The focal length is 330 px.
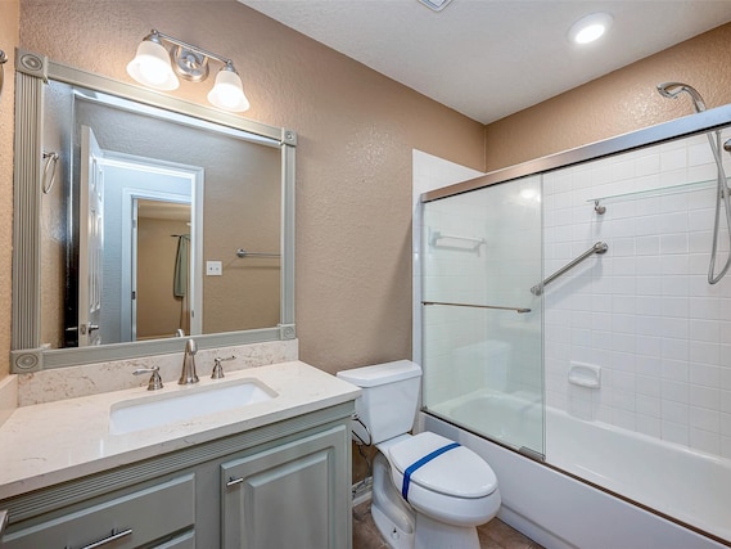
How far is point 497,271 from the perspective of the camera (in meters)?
1.92

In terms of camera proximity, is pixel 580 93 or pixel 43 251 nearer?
pixel 43 251

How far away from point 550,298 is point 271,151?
6.33 ft

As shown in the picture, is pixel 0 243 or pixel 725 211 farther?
pixel 725 211

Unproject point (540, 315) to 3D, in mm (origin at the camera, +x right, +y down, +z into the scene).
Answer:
(942, 220, 1725)

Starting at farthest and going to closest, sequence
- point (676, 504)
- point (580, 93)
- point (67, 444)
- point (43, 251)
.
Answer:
point (580, 93) → point (676, 504) → point (43, 251) → point (67, 444)

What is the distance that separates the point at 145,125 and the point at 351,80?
3.50 feet

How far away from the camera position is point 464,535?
1.31 meters

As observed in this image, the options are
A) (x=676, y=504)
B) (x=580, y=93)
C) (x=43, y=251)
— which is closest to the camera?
(x=43, y=251)

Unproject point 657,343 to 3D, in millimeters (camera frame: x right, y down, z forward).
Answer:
(1584, 375, 1718)

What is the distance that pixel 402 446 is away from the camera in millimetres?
1560

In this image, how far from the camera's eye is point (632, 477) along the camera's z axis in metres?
1.65

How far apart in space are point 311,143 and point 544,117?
5.41ft

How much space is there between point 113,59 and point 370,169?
117cm

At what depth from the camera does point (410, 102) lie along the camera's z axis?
2.09 meters

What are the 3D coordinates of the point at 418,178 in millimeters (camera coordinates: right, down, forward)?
(348, -629, 2119)

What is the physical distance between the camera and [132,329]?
49.3 inches

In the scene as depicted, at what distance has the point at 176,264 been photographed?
4.49 ft

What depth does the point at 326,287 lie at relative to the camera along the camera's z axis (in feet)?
5.61

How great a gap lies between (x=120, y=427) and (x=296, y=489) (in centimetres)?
57

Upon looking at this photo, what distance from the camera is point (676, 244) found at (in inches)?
65.6

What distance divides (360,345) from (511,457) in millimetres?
954

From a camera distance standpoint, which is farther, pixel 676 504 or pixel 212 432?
pixel 676 504
